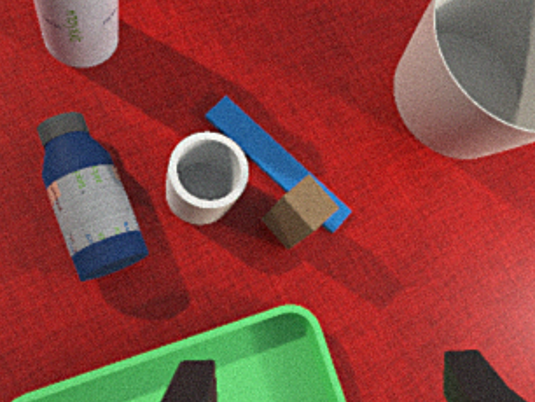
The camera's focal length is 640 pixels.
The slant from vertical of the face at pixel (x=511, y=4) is 8 degrees.
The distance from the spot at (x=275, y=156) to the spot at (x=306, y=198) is 7.7 centimeters.
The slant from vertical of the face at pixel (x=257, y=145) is 89 degrees.
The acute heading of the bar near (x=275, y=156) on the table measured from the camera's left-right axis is 41 degrees.
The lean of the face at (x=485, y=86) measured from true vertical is 90 degrees.
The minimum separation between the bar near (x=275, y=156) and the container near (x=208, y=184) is 1.9 centimeters.
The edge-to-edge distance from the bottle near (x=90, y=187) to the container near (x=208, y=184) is 2.5 centimeters.
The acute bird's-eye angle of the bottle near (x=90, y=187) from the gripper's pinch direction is 68 degrees.
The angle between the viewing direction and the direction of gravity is 19 degrees.
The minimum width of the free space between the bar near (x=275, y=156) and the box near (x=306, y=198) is 0.4 centimeters.
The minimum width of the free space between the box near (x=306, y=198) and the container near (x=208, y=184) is 2.3 centimeters.
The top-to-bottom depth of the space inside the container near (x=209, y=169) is 4.8 centimeters.
